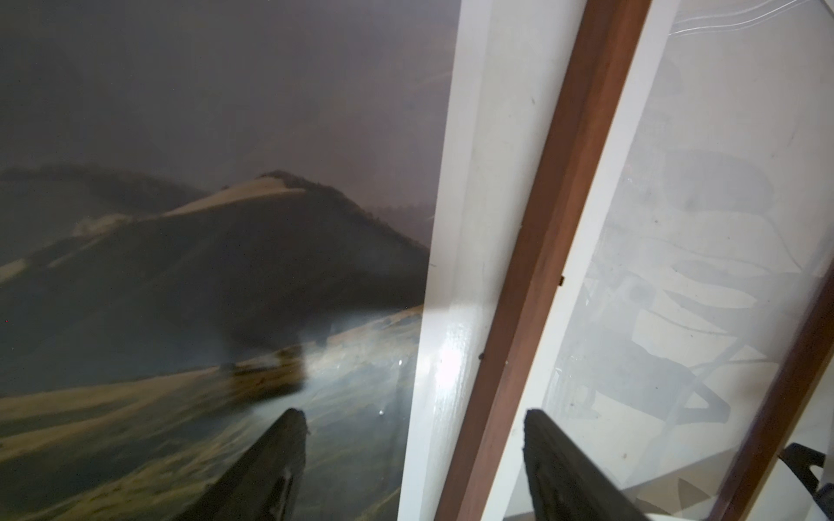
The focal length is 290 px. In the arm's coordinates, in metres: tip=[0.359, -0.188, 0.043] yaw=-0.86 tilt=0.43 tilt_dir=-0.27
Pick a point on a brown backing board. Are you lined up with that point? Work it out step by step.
Brown backing board: at (612, 18)
Where the gripper would land: (388, 374)
Error right in the picture ≈ 0.087 m
Error up in the picture ≈ 0.129 m
Picture right, in the arm's axes = (cos(yaw), sin(yaw)) = (cos(-0.86), sin(-0.86)) = (0.652, -0.758)
Picture up, in the arm's axes = (-sin(yaw), cos(yaw)) = (0.758, 0.652)
Move = error right · picture right + error up · picture up = 0.087 · (0.652, -0.758) + 0.129 · (0.758, 0.652) = (0.155, 0.018) m
New position = tip + move = (0.359, -0.188) + (0.155, 0.018) = (0.514, -0.170) m
Length of the move = √(0.155² + 0.018²) = 0.156 m
Lined up (within 0.02 m)? 0.156 ≥ 0.02, so no
